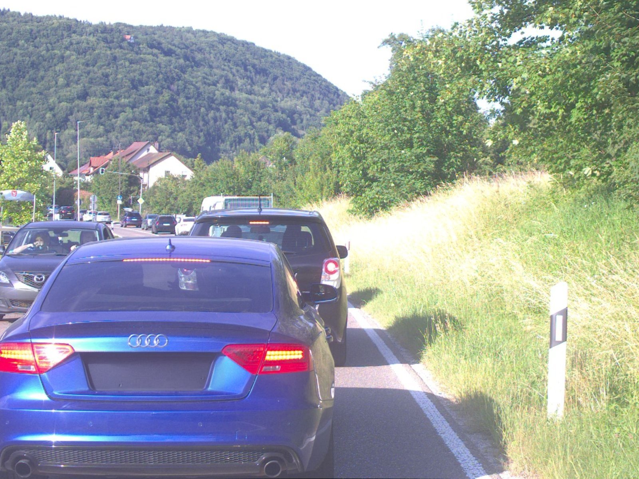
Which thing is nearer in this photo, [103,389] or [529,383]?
[103,389]

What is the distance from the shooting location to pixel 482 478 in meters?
8.09

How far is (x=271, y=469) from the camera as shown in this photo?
6.62 metres

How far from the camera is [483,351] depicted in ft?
45.5

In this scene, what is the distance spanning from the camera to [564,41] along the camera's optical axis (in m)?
27.2

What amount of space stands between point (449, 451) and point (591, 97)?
18.0 meters

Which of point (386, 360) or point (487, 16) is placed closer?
point (386, 360)

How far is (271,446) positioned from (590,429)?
10.8 feet

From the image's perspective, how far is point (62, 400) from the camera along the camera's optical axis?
21.3 feet

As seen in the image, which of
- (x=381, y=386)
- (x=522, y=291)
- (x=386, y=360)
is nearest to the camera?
(x=381, y=386)

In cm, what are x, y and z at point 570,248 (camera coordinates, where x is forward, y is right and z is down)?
(2422, 445, 16)

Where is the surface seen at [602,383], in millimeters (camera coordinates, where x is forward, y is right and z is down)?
(10202, 2107, 1064)

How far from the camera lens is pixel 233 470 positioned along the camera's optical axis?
6469 mm

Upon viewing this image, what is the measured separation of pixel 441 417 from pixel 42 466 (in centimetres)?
477

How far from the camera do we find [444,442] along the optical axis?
9.34 metres

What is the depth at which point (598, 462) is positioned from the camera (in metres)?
7.98

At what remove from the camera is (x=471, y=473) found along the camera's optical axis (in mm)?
8157

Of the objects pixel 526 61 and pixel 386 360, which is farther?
pixel 526 61

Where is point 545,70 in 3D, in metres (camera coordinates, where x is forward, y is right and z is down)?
(23.25, 3.84, -2.86)

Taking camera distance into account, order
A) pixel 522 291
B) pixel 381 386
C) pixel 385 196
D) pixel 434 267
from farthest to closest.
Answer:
pixel 385 196, pixel 434 267, pixel 522 291, pixel 381 386

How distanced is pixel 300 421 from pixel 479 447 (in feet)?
9.95

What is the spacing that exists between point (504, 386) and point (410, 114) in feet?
150

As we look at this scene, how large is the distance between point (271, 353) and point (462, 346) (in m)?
7.16
